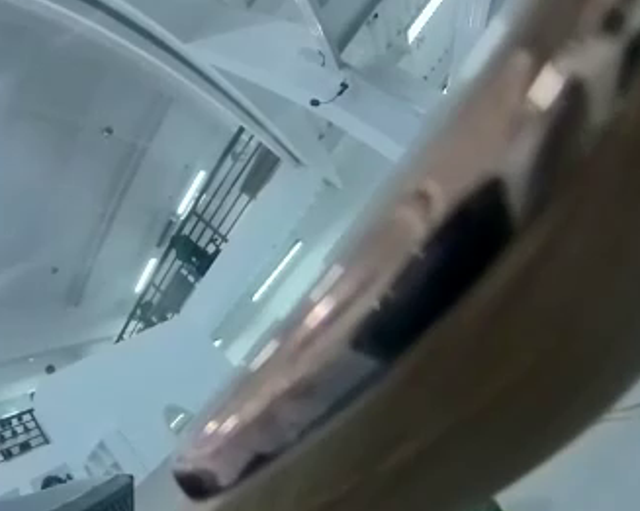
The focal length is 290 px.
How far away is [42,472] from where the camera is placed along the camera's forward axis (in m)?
1.878

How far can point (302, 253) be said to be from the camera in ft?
13.547

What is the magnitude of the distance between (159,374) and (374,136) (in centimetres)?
249.8

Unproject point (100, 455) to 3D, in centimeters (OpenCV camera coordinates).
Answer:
(-234.9, 223.9, 218.6)

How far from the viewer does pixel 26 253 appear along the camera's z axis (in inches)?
117.71

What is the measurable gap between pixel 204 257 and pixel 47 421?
10.733 feet

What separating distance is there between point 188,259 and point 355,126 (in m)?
3.439

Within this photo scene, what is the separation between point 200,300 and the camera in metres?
3.791

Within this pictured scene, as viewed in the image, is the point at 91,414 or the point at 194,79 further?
the point at 91,414

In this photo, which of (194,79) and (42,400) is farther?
(42,400)

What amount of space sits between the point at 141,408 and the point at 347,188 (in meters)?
3.686

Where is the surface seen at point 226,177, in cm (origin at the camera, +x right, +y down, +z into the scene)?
(-118.3, -107.8, 385.6)

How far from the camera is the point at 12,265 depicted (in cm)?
281.1

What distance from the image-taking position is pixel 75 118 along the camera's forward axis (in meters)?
2.970

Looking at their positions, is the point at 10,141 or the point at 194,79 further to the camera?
the point at 10,141

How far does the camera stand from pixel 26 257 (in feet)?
9.858

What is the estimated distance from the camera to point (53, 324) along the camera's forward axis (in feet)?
12.015

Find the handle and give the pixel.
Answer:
[502,280]
